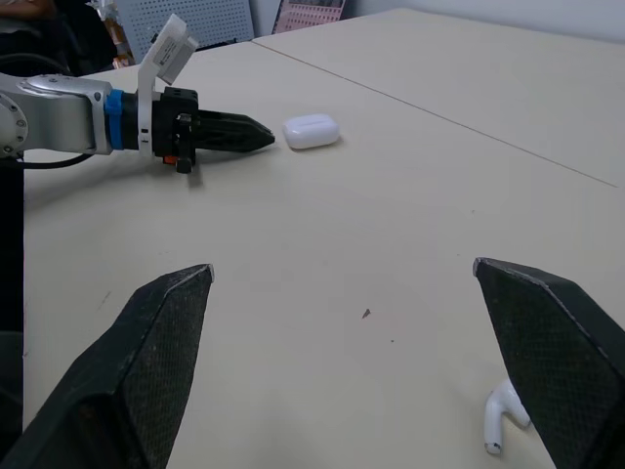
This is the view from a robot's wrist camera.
Question: The spot at column 236, row 171 is further than the spot at column 452, row 414 by how much, in millimeters? Just the number.
Answer: 179

Question: Hey, which is nearer the camera, the spot at column 412, row 112 or the spot at column 514, row 345?
Answer: spot at column 514, row 345

Question: The spot at column 479, row 272 — depth, in millimeters? Just the number.
Answer: 102

Question: How much further away from here is the spot at column 310, row 65 than the spot at column 315, row 247, in millimeters? Just the number.
Answer: 324

Question: distance from the spot at column 310, row 65 to the spot at column 315, row 247, in millimeters? Just the number.
Answer: 416

